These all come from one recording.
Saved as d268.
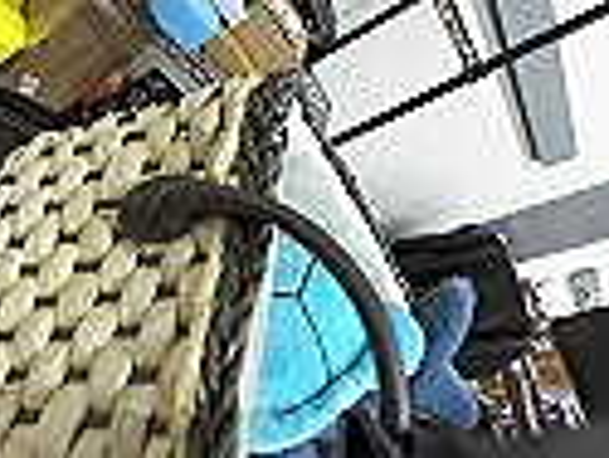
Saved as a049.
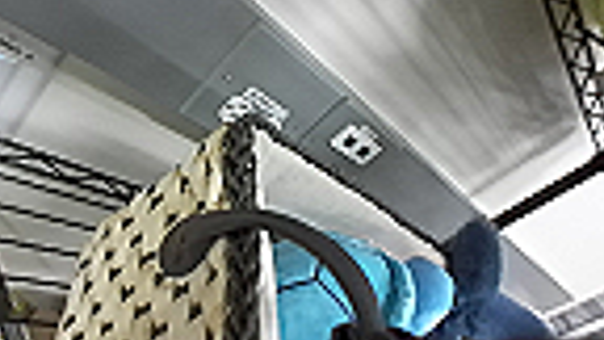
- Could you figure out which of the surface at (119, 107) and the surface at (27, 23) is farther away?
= surface at (119, 107)
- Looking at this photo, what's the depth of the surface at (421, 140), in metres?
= 0.56
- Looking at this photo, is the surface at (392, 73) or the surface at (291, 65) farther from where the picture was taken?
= surface at (392, 73)
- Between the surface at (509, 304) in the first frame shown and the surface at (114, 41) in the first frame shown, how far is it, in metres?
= 1.28
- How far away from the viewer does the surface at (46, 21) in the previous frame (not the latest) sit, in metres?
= 0.76
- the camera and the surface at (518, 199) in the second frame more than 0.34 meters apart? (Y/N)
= Y
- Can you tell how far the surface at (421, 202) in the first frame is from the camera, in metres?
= 1.79
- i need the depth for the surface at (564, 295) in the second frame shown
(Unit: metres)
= 1.21
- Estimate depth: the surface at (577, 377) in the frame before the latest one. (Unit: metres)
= 1.79
